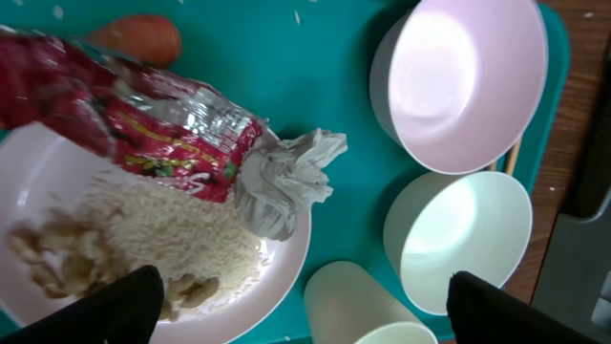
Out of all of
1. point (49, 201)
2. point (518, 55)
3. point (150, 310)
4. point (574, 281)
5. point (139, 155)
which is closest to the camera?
point (150, 310)

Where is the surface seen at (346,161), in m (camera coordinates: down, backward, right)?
(-0.009, -0.233, 0.030)

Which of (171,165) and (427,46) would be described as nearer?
(171,165)

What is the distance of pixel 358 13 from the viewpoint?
20.5 centimetres

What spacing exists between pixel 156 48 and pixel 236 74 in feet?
0.164

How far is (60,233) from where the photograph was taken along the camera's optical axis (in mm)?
177

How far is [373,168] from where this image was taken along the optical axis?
243mm

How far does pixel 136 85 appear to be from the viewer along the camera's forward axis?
13.1 centimetres

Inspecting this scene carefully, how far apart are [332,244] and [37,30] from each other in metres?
0.227

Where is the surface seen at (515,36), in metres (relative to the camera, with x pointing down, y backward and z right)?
(-0.091, -0.206, 0.140)

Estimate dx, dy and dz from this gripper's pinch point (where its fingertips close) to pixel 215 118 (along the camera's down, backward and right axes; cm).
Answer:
(-6.2, -6.3, -4.6)

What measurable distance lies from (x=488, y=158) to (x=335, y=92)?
0.374ft

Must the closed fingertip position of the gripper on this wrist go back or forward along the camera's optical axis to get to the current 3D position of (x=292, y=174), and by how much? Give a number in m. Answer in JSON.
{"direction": "forward", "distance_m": 0.076}

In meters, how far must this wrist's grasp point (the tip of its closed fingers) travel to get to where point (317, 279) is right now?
0.156

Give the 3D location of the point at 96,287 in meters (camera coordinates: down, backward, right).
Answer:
(0.069, -0.184, -0.126)

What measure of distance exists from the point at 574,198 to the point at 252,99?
34.9 centimetres

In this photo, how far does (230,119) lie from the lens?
0.537 feet

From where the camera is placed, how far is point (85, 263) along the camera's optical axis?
0.594ft

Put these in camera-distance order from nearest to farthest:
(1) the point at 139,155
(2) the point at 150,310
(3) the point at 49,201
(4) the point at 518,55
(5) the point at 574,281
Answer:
1. (2) the point at 150,310
2. (1) the point at 139,155
3. (3) the point at 49,201
4. (4) the point at 518,55
5. (5) the point at 574,281

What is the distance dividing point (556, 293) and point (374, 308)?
27.2 cm

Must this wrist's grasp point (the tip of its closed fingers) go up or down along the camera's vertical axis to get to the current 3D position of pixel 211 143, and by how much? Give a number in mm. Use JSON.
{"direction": "up", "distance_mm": 49}

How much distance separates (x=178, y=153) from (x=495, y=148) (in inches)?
8.04

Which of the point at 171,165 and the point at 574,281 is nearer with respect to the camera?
the point at 171,165

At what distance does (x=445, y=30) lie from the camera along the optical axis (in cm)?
21.9

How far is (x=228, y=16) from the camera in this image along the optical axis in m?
0.183

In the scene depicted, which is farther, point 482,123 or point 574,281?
point 574,281

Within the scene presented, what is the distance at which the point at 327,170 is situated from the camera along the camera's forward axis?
231mm
